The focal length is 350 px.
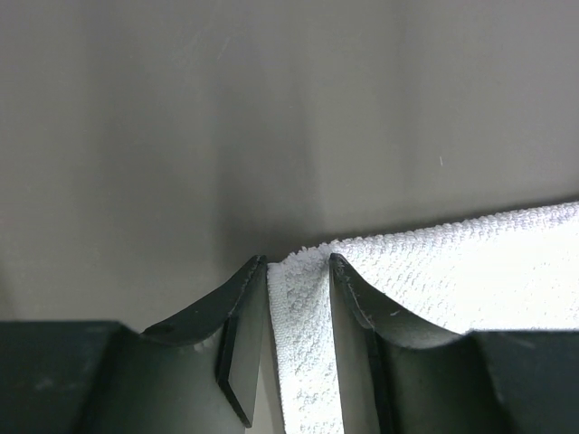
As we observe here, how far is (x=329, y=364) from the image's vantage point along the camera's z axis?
0.168m

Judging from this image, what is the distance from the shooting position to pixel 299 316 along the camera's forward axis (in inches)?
6.24

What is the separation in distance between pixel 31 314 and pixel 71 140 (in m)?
0.067

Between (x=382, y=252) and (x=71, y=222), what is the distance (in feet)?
0.423

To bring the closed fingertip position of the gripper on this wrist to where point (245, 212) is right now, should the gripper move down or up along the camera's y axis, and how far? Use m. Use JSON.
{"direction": "up", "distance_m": 0.021}

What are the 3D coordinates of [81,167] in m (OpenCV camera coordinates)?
(-0.076, -0.018, 0.125)

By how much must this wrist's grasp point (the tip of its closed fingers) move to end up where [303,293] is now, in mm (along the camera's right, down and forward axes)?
(3, 14, 8)

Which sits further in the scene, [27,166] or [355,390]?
[27,166]

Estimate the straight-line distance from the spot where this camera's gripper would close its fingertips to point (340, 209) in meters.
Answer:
0.032

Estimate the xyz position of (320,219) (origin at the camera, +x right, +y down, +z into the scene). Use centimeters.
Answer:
(1.2, 0.1, 15.8)

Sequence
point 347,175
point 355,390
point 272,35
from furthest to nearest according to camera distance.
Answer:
point 347,175, point 272,35, point 355,390

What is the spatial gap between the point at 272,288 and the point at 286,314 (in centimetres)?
1.4

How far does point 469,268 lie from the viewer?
0.601 ft

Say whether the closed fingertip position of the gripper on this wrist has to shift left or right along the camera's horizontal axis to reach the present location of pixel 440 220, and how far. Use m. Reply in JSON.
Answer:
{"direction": "right", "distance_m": 0.073}

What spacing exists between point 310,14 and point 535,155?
140 mm

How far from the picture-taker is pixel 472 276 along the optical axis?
0.608 feet

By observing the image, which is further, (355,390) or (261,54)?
(261,54)

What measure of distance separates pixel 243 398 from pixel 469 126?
157 mm

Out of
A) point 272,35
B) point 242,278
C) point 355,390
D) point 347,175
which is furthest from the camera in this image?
point 347,175

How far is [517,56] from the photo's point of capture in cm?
17.0

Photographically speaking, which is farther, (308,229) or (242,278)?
(308,229)

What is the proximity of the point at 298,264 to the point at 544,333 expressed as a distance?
0.409 feet

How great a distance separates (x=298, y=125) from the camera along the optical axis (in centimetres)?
14.5

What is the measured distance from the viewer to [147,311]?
144 millimetres

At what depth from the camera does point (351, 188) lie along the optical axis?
159 mm

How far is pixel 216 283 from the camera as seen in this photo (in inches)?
5.92

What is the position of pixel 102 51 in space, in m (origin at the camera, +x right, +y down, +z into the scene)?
(-0.065, -0.056, 0.119)
